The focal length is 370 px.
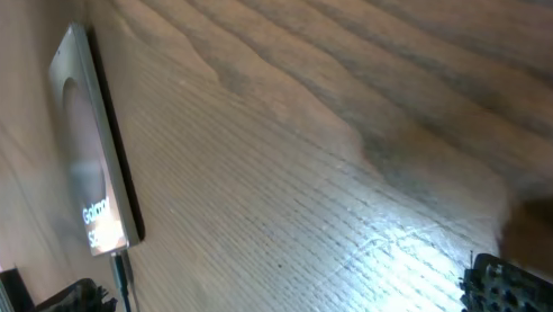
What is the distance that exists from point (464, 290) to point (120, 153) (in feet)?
0.716

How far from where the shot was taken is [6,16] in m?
0.386

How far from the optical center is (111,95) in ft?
0.801

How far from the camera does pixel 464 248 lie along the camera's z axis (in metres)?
0.106

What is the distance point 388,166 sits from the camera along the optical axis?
12.0cm

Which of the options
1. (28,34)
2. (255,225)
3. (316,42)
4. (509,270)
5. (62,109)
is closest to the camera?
(509,270)

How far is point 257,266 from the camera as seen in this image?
16.6cm

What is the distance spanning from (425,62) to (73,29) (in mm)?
238

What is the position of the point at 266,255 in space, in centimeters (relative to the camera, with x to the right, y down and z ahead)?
(-0.4, 4.4, 16.1)

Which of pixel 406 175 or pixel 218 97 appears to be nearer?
pixel 406 175

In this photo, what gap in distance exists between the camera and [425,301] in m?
0.116

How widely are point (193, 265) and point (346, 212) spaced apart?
10.7 centimetres

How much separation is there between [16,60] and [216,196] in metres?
0.337

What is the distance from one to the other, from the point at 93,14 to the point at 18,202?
0.311m

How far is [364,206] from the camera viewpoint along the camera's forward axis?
127mm

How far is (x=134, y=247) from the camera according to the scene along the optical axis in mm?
246

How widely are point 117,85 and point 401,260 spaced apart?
0.203 meters

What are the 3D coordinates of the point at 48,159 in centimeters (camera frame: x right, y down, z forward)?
(-21.9, 0.3, 34.6)

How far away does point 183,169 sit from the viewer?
19.7 cm

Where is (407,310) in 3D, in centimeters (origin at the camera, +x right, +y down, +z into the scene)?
(4.4, 5.1, 12.0)

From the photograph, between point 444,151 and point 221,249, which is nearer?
point 444,151

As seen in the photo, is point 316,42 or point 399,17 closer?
point 399,17

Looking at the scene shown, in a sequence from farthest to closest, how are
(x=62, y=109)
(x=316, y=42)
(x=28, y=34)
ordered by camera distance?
(x=28, y=34)
(x=62, y=109)
(x=316, y=42)
